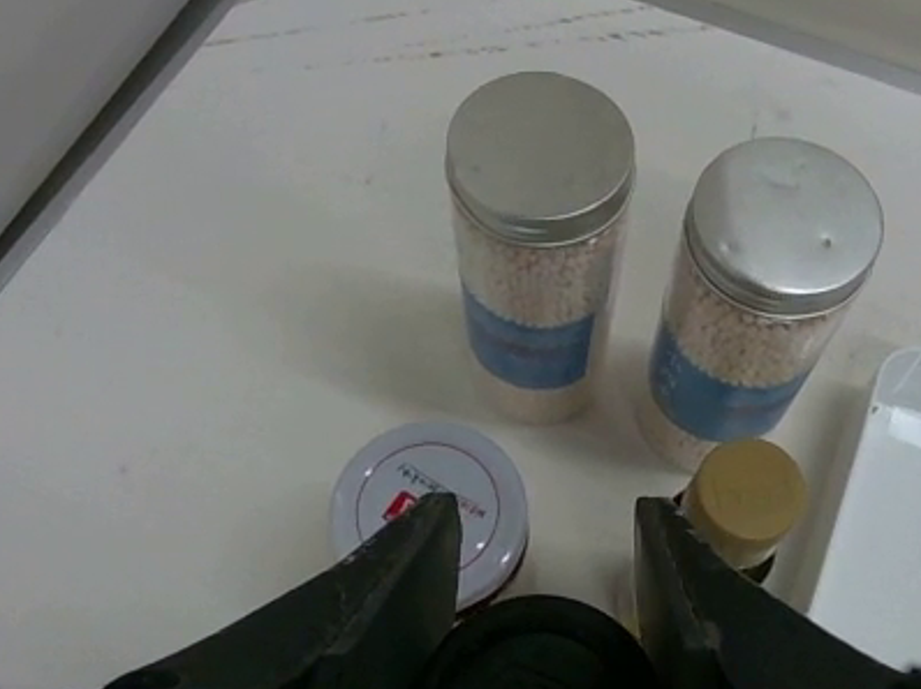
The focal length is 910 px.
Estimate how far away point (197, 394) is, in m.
0.40
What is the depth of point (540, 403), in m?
0.37
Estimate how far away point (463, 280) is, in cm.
31.4
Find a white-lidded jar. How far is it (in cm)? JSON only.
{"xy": [392, 470], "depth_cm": 28.3}
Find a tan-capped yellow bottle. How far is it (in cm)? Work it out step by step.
Pixel: (743, 502)
Edges: (705, 457), (785, 537)
Apparent size = √((785 - 705)² + (537 - 457)²) = 113 px
True size ≈ 2.8 cm
Depth = focal length · true size / apparent size = 910 · 2.8 / 113 = 22.5 cm
